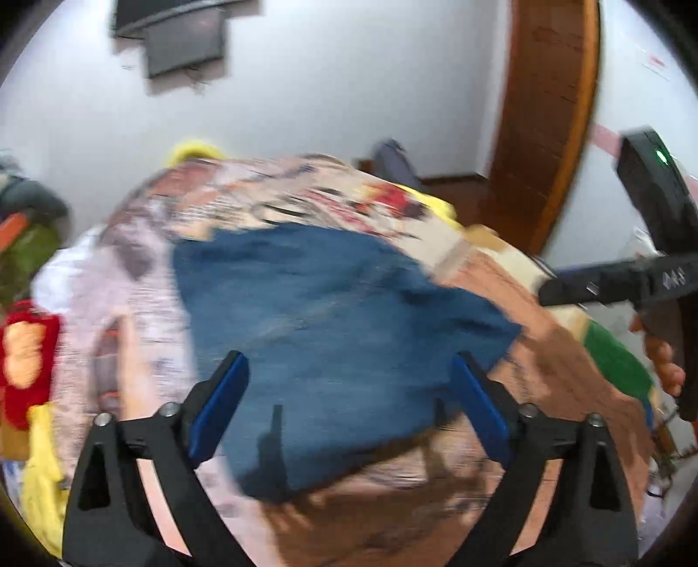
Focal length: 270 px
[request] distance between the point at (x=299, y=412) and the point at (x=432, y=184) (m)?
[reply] 2.053 meters.
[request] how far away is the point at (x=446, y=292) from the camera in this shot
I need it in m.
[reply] 0.204 meters.
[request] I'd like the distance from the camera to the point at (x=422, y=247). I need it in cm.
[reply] 41.9 centimeters.
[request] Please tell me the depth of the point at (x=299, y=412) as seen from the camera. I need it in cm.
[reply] 16.1 centimeters.
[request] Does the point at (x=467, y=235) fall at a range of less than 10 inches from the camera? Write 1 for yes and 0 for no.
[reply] 0
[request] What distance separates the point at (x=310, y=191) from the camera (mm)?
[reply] 502 millimeters.
